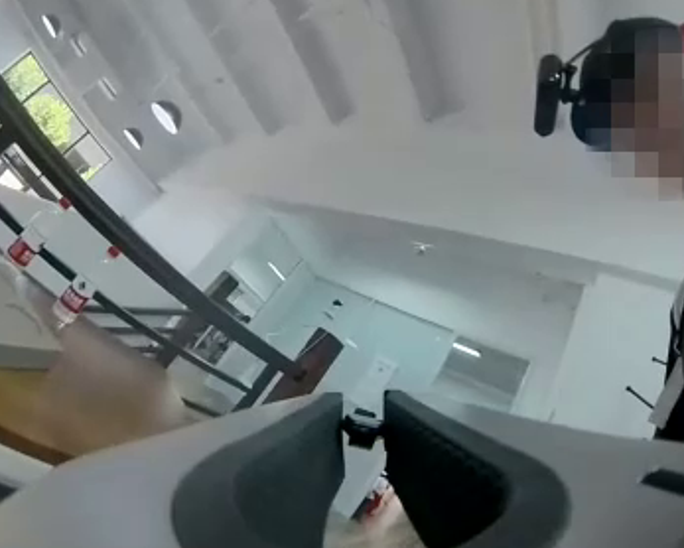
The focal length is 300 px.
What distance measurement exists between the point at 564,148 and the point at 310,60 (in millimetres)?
3021

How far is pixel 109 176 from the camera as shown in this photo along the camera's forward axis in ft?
16.48

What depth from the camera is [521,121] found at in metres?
2.29

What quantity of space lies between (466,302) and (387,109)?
265.8 centimetres

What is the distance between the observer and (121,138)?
503.7 cm

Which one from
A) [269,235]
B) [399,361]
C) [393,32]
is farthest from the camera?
[269,235]

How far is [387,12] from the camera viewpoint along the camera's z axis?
6.948 ft

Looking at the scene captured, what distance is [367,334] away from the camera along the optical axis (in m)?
4.08

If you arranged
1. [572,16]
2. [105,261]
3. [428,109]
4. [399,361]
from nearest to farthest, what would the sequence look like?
[105,261], [572,16], [428,109], [399,361]

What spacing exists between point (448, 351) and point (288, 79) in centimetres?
420.2

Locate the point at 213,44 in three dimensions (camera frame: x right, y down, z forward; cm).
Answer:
(-196.4, -335.4, 355.0)

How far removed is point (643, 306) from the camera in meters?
1.09

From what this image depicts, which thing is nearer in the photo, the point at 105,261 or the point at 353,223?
the point at 105,261

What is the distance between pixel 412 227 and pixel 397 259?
2.14 m

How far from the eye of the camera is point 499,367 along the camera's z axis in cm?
335.8

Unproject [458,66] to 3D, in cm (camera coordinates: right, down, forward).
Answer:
(110.3, -202.1, 236.6)

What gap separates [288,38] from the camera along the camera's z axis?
3.03m

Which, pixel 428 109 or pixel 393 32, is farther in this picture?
pixel 428 109

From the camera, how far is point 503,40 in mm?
1885

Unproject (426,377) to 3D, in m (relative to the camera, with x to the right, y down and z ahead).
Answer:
(1.007, 1.263, 3.413)

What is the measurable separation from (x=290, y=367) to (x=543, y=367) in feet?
9.36

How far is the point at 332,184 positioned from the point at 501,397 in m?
3.17

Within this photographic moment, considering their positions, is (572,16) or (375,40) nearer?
(572,16)
